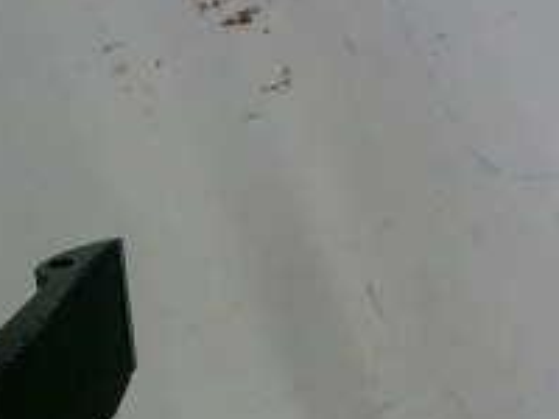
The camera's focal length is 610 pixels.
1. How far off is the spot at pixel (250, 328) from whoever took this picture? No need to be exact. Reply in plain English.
Along the camera's viewing axis, the spot at pixel (250, 328) is 9 in out.
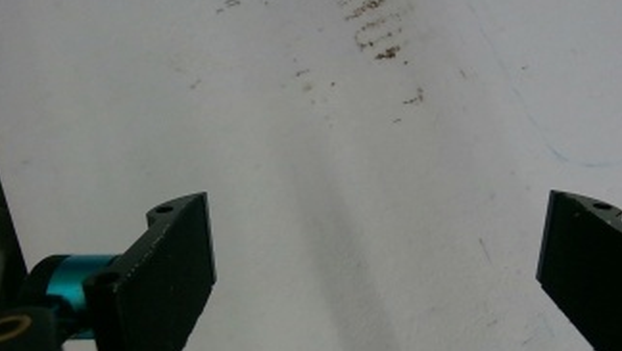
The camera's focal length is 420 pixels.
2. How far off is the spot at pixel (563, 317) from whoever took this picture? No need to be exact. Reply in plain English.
Along the camera's viewing axis, the spot at pixel (563, 317) is 9 in out.
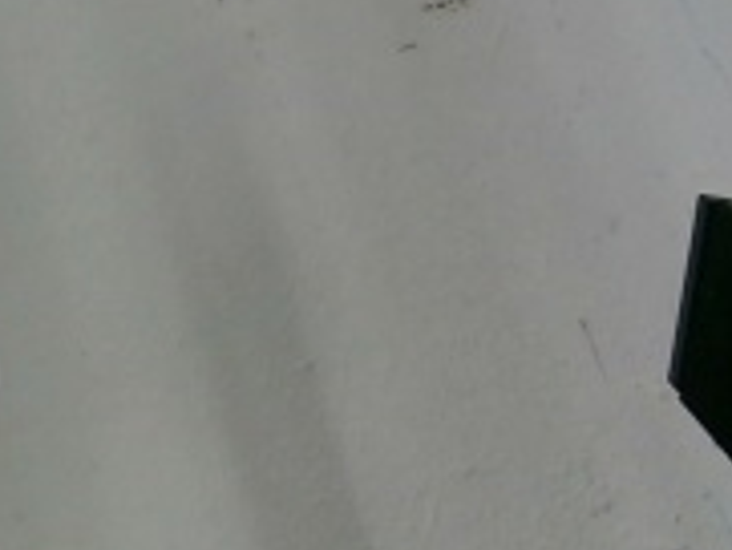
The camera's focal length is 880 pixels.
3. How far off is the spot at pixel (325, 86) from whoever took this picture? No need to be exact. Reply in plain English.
Along the camera's viewing axis, the spot at pixel (325, 86) is 9 in out.
